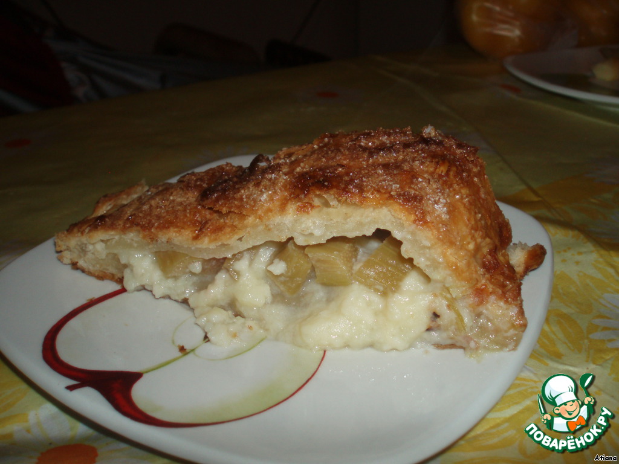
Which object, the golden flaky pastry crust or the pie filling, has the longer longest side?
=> The golden flaky pastry crust
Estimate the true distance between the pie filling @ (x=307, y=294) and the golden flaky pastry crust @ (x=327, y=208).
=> 31mm
